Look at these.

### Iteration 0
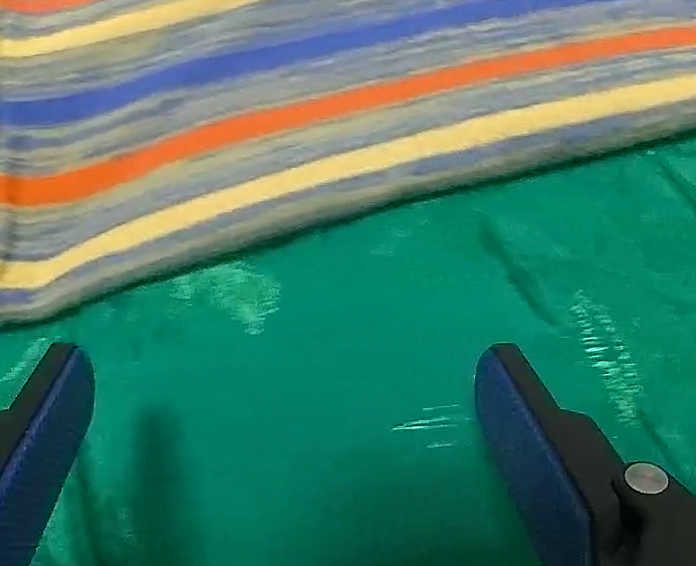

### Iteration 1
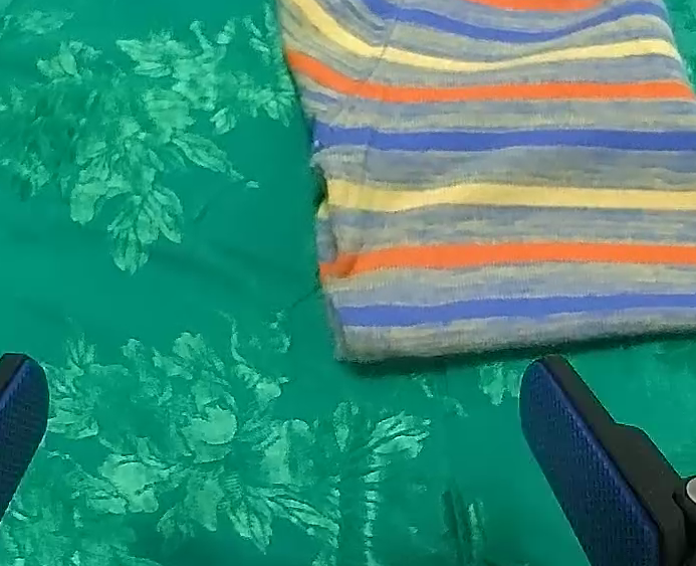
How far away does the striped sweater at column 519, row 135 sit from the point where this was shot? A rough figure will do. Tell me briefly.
The striped sweater at column 519, row 135 sits about 26 cm away.
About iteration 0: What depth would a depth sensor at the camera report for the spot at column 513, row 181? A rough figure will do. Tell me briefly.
Somewhere near 16 cm.
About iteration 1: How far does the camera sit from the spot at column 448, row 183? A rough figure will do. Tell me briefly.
Around 25 cm.
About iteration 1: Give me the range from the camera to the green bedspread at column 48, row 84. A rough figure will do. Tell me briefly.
28 cm, roughly.
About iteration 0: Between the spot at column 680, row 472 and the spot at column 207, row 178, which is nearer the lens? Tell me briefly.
The spot at column 680, row 472 sits closer.
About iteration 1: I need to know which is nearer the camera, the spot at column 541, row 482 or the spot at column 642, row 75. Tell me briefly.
Going with the spot at column 541, row 482.
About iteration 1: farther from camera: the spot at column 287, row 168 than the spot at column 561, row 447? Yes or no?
yes
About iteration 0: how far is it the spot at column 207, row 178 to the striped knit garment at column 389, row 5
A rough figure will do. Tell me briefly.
Somewhere around 8 cm.
